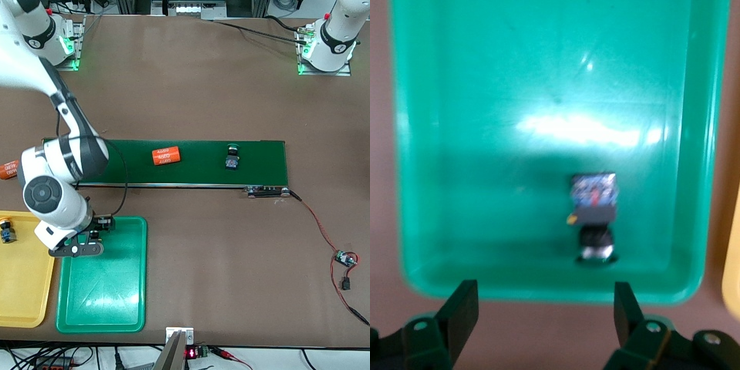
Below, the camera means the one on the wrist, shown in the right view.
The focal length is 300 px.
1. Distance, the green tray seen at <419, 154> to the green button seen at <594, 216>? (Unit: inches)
about 6.0 inches
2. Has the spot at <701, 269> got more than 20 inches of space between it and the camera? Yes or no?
no
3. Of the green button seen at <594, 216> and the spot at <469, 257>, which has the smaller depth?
the green button seen at <594, 216>
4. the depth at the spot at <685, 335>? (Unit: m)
about 0.273 meters
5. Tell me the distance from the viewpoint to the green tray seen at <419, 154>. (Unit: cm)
about 24.9 centimeters
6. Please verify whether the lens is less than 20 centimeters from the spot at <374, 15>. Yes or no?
no
